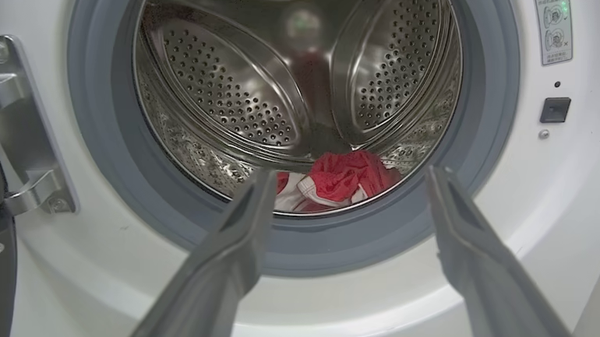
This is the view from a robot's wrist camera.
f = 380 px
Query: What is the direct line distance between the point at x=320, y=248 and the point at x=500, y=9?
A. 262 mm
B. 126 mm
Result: A
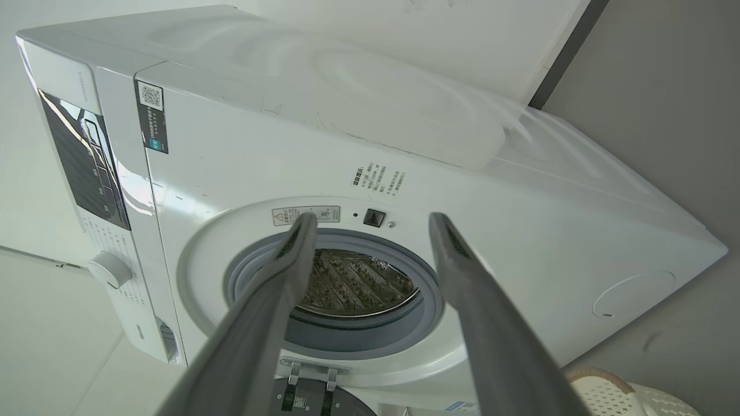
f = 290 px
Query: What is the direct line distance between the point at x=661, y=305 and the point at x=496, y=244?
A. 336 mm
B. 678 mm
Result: A
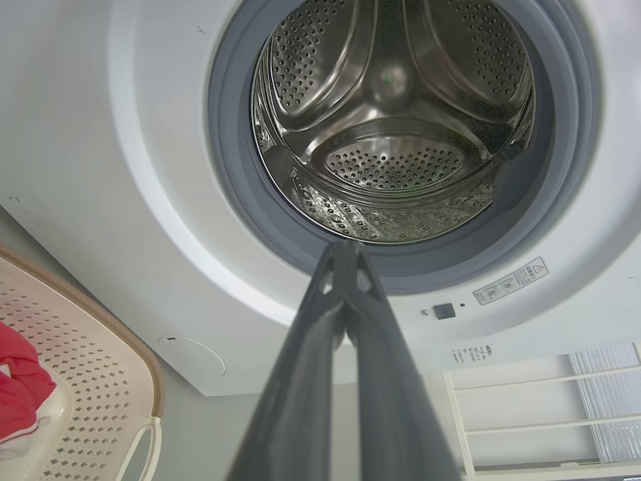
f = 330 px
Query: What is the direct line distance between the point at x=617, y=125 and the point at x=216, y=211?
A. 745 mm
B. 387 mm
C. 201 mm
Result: B
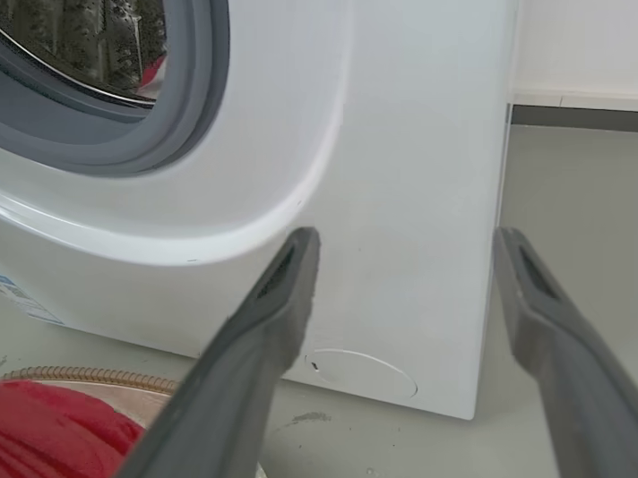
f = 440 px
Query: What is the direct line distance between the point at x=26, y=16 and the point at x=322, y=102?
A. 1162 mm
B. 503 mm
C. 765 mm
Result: B
